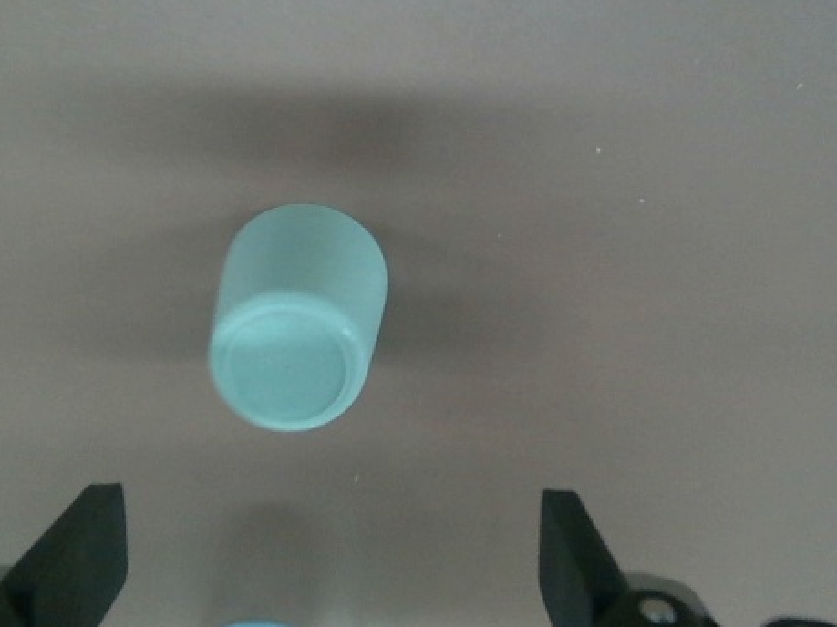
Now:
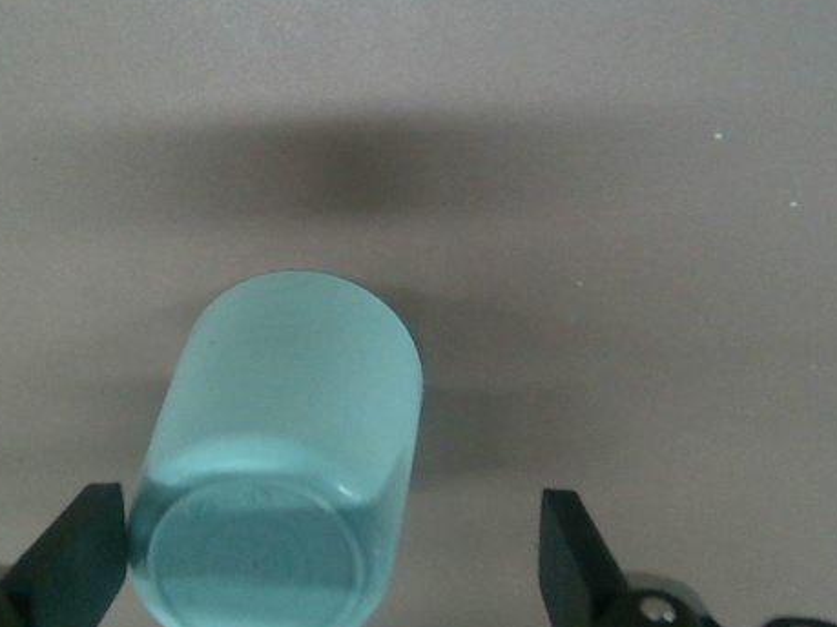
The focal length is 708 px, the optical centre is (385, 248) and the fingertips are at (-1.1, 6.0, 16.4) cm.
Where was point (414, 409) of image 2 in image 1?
[384, 304]
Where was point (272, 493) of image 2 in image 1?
[304, 323]
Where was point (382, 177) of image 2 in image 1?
[381, 143]
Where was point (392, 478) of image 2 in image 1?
[370, 331]
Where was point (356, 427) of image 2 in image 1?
[352, 299]
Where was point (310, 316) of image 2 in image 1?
[325, 233]
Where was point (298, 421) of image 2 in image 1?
[320, 289]
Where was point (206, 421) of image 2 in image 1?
[266, 282]
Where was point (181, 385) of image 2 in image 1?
[236, 266]
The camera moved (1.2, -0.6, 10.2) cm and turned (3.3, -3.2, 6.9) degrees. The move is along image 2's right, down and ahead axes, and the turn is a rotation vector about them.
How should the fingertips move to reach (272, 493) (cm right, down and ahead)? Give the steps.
Same point in image 1: (304, 323)
Lens distortion: small
Corrected for the turn = (304, 323) rotated by (-3.3, 3.2, -6.9) degrees = (355, 371)
Parallax in y = 371 - 493 = -122 px
Pixels from centre = 371 - 248 = 123 px
Depth = (focal length * move down - pixels from centre * move ahead) / parallax = (708 * (-0.6) - 123 * 10.2) / (-122) = (-424.8 - 1254.6) / (-122) = -1679.4 / (-122) = 13.8 cm
Right of the camera = (x - centre x) * depth / focal length = (272 - 385) * 13.8 / 708 = -2.2 cm
Down from the camera = (y - centre y) * depth / focal length = (493 - 248) * 13.8 / 708 = 4.8 cm
Offset = (right, down, depth) - fingertips = (-2.2, 4.8, 13.8) - (-1.1, 6.0, 16.4) = (-1.1, -1.2, -2.6) cm
Would the fingertips close on that exact spot? maybe
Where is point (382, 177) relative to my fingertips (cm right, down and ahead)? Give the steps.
Same point in image 1: (381, 143)
Lens distortion: small
Corrected for the turn = (381, 143) rotated by (-3.3, 3.2, -6.9) degrees = (410, 183)
Parallax in x = 410 - 382 = 28 px
Pixels from centre = 410 - 385 = 25 px
Depth = (focal length * move right - pixels from centre * move ahead) / parallax = (708 * 1.2 - 25 * 10.2) / 28 = (849.6 - 255) / 28 = 594.6 / 28 = 21.2 cm
Right of the camera = (x - centre x) * depth / focal length = (382 - 385) * 21.2 / 708 = -0.1 cm
Down from the camera = (y - centre y) * depth / focal length = (177 - 248) * 21.2 / 708 = -2.1 cm
Offset = (right, down, depth) - fingertips = (-0.1, -2.1, 21.2) - (-1.1, 6.0, 16.4) = (1.0, -8.1, 4.8) cm
Would the fingertips close on that exact spot? no
